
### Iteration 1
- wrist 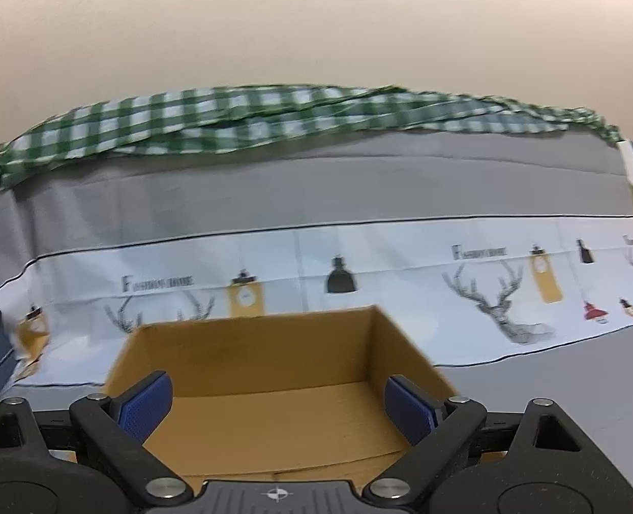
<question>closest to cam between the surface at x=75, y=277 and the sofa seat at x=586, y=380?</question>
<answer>sofa seat at x=586, y=380</answer>

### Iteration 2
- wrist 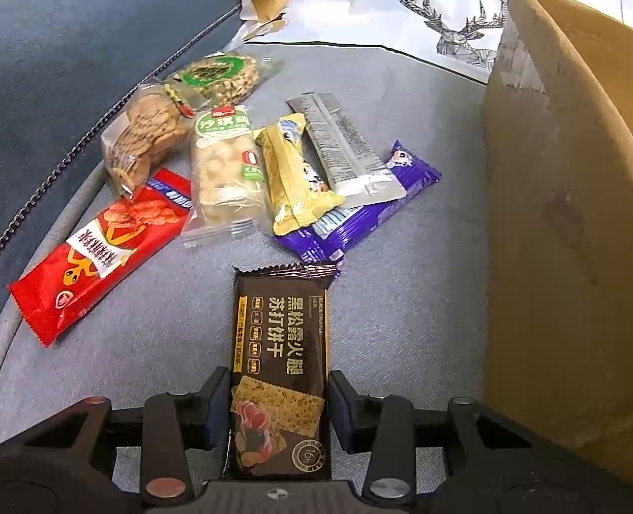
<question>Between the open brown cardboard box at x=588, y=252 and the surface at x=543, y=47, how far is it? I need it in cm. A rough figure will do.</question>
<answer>12</answer>
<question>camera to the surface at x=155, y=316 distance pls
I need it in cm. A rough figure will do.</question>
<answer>19</answer>
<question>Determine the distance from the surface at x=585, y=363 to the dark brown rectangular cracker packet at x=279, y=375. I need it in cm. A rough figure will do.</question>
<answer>11</answer>

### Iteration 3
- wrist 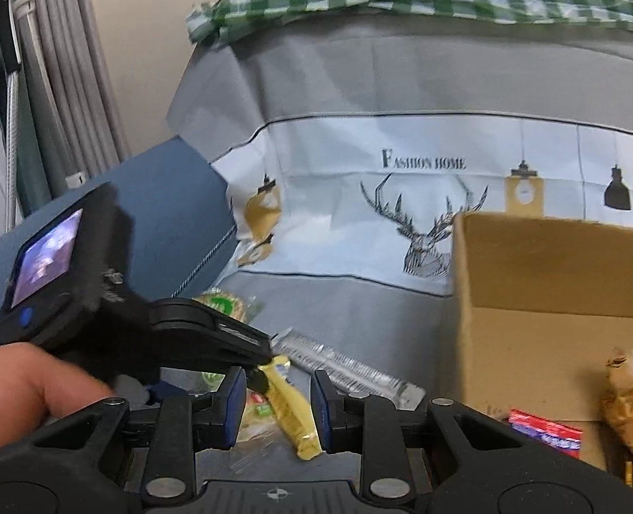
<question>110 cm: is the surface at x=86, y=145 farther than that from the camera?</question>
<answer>No.</answer>
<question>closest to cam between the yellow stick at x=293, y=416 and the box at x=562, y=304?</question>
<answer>yellow stick</answer>
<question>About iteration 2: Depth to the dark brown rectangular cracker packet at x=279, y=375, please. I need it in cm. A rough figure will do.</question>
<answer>14</answer>

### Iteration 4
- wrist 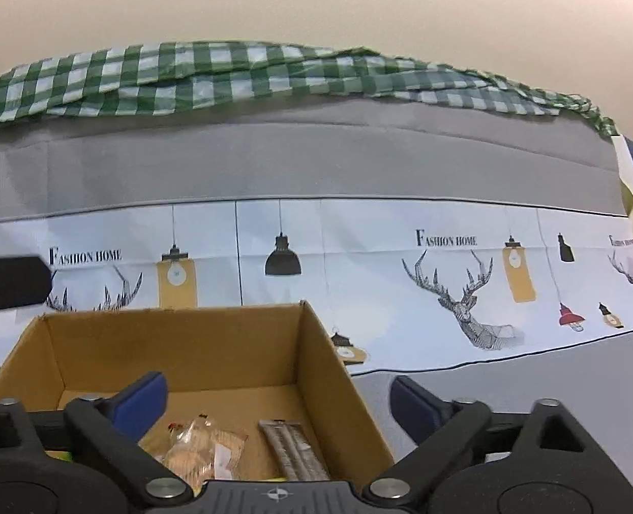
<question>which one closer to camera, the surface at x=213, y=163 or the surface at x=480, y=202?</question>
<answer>surface at x=213, y=163</answer>
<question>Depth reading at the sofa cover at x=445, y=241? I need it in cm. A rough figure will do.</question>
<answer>64</answer>
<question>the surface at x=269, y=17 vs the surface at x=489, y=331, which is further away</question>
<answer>surface at x=269, y=17</answer>
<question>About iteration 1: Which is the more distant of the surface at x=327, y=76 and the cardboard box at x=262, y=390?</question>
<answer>surface at x=327, y=76</answer>
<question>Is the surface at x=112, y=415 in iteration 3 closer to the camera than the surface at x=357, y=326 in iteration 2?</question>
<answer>Yes.</answer>
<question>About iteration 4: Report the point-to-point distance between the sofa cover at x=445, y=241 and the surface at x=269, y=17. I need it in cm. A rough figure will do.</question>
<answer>55</answer>
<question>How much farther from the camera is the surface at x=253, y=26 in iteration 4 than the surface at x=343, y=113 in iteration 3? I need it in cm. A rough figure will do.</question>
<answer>12</answer>
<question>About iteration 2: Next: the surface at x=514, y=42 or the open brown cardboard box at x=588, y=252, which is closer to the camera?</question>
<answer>open brown cardboard box at x=588, y=252</answer>
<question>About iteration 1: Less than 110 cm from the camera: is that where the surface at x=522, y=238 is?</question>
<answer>Yes.</answer>
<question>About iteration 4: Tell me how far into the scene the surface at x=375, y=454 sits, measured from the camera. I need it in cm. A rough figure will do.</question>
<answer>21</answer>
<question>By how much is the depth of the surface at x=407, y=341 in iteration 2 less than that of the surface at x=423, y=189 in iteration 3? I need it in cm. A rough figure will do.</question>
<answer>36</answer>
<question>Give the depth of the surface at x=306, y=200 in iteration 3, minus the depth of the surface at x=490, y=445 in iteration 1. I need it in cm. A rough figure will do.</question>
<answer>50</answer>
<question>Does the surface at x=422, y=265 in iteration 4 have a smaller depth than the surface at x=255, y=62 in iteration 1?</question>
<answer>Yes.</answer>
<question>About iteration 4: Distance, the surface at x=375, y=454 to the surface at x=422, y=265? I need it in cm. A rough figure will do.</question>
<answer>45</answer>
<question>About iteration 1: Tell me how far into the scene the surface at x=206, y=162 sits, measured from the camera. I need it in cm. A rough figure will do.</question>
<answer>63</answer>
